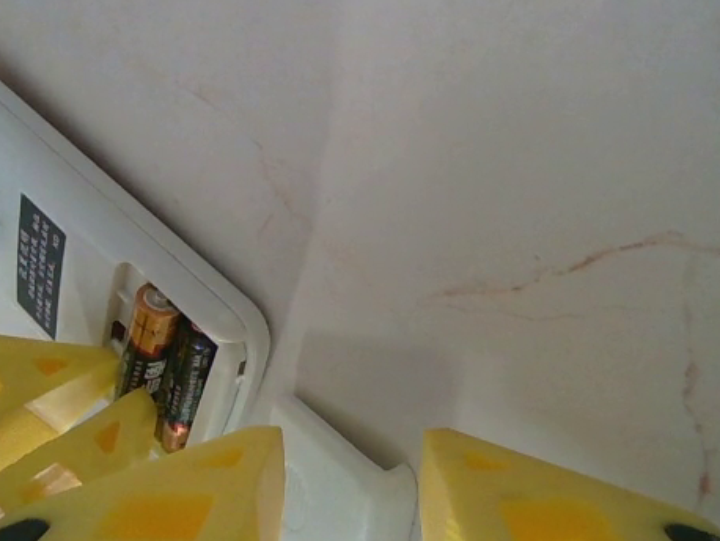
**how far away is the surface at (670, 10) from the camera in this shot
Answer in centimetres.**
6.9

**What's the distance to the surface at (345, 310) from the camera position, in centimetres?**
11.7

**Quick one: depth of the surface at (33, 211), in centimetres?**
14.3

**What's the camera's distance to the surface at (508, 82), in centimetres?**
8.3

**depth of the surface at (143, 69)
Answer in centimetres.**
13.0

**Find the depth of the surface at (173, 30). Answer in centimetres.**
12.0

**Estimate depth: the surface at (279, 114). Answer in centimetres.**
11.1

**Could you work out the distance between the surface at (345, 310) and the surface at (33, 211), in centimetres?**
8.1

